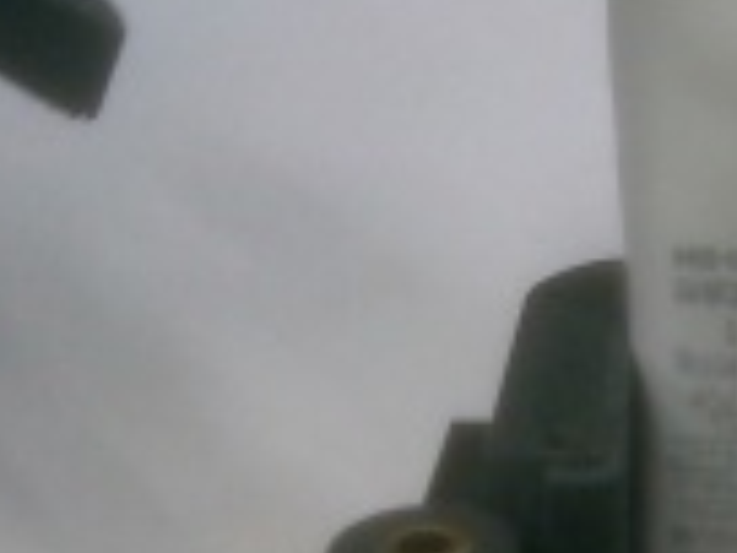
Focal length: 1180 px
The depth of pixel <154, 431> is 280 millimetres.
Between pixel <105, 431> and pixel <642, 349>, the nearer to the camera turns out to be pixel <642, 349>.
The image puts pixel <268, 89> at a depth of 395 millimetres.
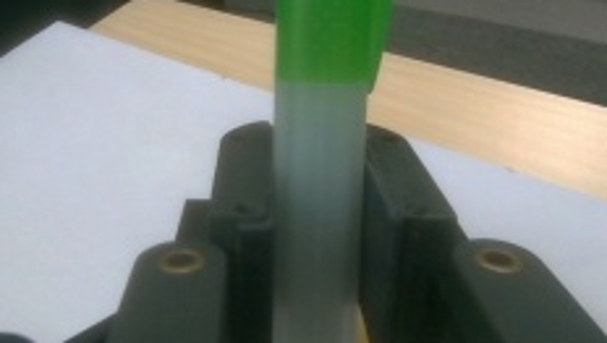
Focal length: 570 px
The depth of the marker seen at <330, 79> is 81 millimetres.
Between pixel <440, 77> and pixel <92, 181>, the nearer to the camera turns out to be pixel <92, 181>.
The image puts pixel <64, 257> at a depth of 300 millimetres.
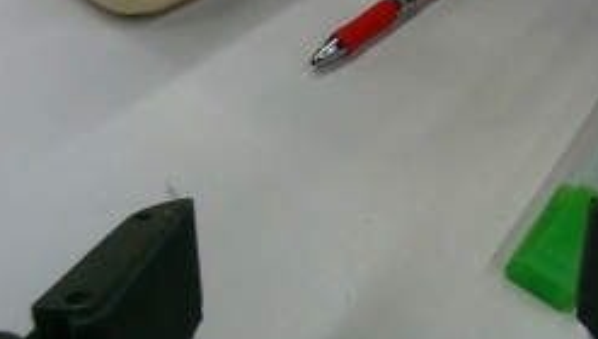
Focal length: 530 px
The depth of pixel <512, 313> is 157 millimetres.
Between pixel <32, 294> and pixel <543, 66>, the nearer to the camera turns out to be pixel <32, 294>.
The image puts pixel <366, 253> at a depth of 172 millimetres.
